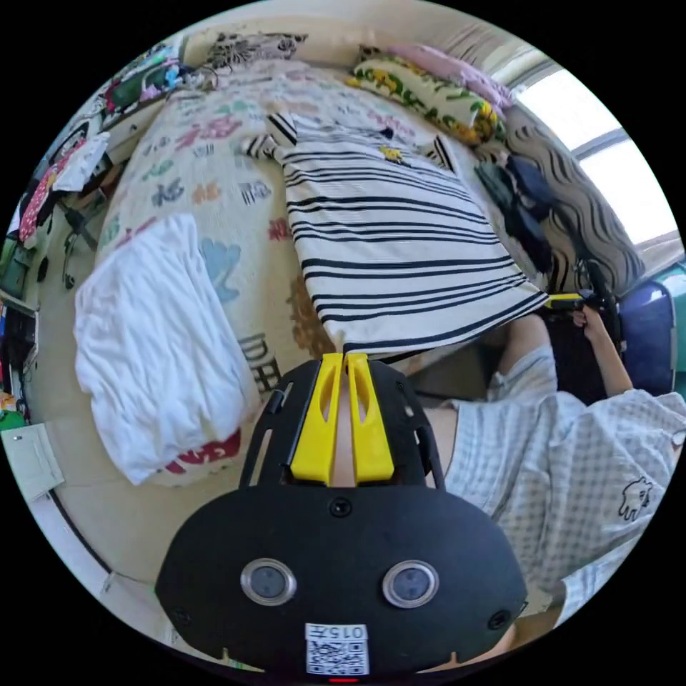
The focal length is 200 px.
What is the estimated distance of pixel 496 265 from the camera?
1.635 ft

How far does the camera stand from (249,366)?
302 mm

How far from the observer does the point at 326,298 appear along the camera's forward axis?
31.1 centimetres

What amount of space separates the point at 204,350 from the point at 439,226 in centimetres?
58.2

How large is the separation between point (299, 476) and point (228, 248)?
0.39 metres

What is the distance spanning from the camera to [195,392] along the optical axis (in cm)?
23.7

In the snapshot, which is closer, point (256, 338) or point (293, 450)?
point (293, 450)

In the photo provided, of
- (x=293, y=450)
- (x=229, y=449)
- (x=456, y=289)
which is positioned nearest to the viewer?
(x=293, y=450)

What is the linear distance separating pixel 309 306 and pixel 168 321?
0.784 feet

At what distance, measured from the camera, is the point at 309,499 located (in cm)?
4.8

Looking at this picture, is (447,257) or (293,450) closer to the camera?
(293,450)

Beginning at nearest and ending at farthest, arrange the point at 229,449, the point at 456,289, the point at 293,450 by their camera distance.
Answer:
the point at 293,450
the point at 229,449
the point at 456,289

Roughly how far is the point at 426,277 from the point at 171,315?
1.574 feet

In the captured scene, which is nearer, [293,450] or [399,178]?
[293,450]

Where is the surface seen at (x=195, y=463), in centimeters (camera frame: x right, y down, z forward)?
(-27.4, 20.6, 27.2)

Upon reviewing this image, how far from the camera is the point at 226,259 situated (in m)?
0.30

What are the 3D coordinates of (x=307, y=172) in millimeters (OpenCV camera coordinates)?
(-84, -390, 336)

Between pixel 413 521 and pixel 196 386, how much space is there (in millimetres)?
305

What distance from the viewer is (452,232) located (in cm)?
44.6

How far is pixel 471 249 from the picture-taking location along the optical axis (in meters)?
0.46

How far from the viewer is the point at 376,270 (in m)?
0.36

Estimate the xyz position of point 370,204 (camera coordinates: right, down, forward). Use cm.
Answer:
(5.5, -32.0, 37.5)

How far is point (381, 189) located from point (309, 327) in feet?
1.26
